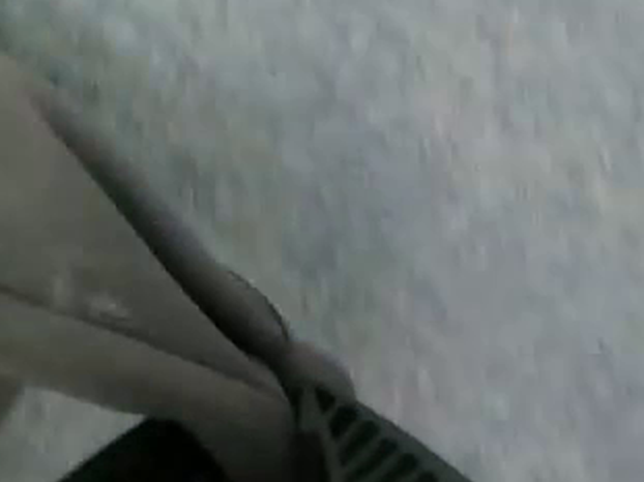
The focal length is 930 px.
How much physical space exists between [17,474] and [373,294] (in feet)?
0.453

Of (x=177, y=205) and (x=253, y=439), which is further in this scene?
(x=177, y=205)

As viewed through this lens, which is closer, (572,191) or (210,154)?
(210,154)

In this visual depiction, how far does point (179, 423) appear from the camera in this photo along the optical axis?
117 millimetres

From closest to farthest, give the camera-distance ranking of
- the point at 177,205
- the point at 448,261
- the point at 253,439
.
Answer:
1. the point at 253,439
2. the point at 177,205
3. the point at 448,261

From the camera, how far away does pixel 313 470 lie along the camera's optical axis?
0.118m

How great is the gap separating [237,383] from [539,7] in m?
0.313

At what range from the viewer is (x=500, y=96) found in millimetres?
376

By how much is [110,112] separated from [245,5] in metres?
0.064

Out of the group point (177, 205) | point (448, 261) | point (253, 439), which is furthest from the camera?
point (448, 261)

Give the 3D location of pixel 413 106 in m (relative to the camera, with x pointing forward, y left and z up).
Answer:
(0.351, -0.034, 0.051)

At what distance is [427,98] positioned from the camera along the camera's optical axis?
35.5 cm

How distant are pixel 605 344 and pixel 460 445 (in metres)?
0.089

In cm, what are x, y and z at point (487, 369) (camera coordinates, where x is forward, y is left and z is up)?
(35.7, -6.3, -4.9)

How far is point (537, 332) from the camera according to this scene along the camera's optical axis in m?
0.373

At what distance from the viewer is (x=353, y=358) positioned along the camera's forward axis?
1.065 feet

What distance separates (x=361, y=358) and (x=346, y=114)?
0.087m

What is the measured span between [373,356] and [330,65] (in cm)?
10.5

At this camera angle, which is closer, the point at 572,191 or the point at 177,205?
the point at 177,205

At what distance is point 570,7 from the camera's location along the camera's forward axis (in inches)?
15.83

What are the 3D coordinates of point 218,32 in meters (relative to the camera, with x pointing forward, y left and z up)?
(0.309, 0.034, 0.070)

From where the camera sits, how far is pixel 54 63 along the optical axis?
27.9cm

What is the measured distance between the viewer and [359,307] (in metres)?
0.329
